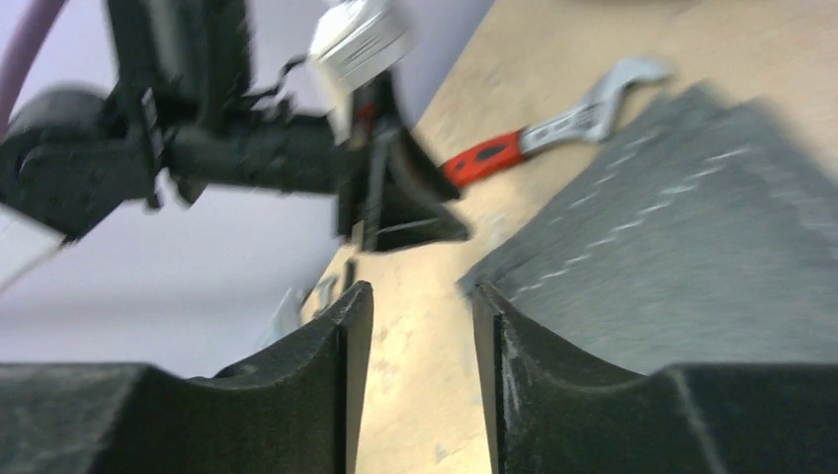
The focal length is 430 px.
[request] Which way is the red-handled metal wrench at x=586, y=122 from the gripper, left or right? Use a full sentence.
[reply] Aligning the TCP with the red-handled metal wrench at x=586, y=122 requires a shift to the right.
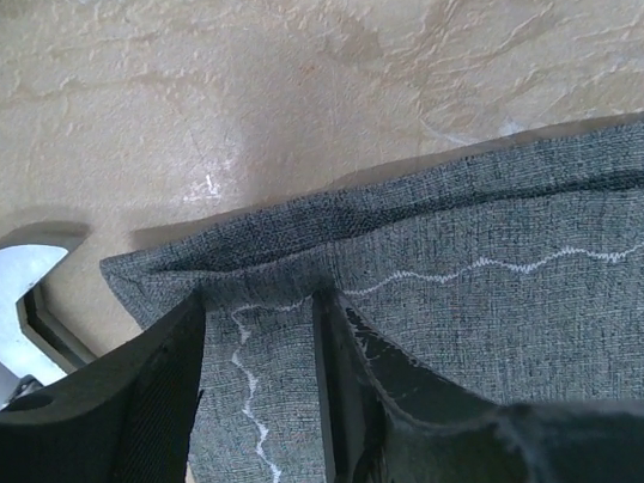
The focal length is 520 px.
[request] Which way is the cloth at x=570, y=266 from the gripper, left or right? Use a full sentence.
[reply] Aligning the TCP with the cloth at x=570, y=266 requires a shift to the right.
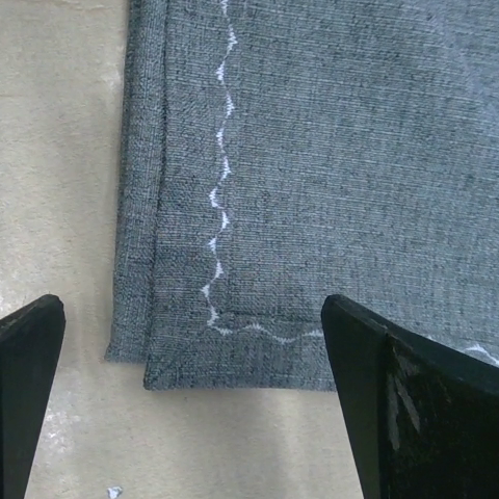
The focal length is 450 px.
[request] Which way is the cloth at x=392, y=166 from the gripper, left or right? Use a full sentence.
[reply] Aligning the TCP with the cloth at x=392, y=166 requires a shift to the right.
